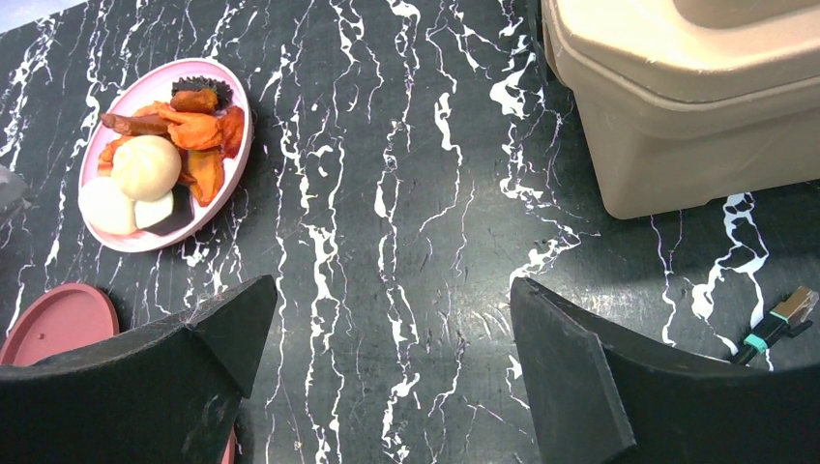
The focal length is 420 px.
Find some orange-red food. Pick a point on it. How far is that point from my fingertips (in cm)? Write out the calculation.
Where the fingertips would meet: at (388, 286), depth ≈ 14.9 cm
Orange-red food: at (231, 121), depth ≈ 38.0 cm
Ahead = object depth - fingertip depth = 38.0 - 14.9 = 23.1 cm
Right of the fingertips ≈ -15.5 cm
Down from the fingertips ≈ -12.2 cm
Straight-line distance = √(ahead² + right² + down²) = √(23.1² + (-15.5)² + (-12.2)²) = 30.4 cm
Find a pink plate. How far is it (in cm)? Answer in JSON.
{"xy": [149, 89], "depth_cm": 43.0}
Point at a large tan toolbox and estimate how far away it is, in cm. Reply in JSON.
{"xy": [690, 72], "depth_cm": 10.3}
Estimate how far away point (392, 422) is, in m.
0.28
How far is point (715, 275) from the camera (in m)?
0.25
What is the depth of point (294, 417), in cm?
30.6
